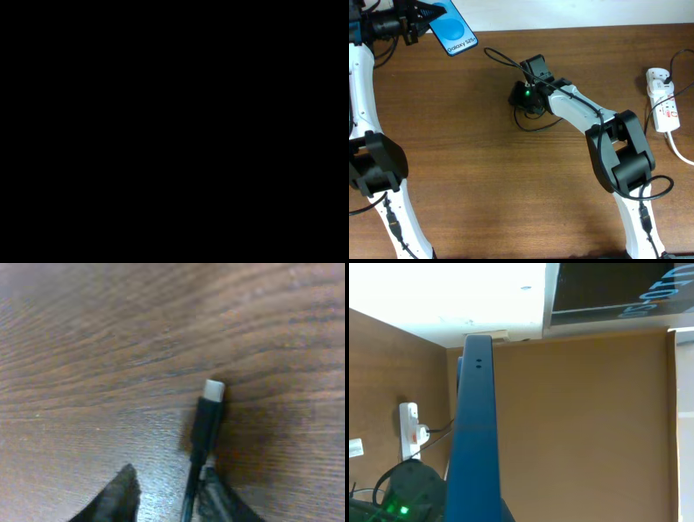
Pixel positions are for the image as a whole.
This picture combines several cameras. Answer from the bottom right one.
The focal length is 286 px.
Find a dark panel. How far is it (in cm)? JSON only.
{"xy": [622, 288], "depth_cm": 69.7}
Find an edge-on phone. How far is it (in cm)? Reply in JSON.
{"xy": [476, 455], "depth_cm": 8.4}
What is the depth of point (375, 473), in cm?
60.3
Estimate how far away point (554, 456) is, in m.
1.034
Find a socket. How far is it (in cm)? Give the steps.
Location: (408, 432)
Edges: (399, 431), (428, 430)
Size in the image = sqrt((428 - 399)^2 + (431 - 430)^2) = 29 px
Actual size ≈ 7.2 cm
Depth = focal length * actual size / size in the image = 286 * 7.2 / 29 = 71.0 cm
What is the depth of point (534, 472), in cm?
105.5
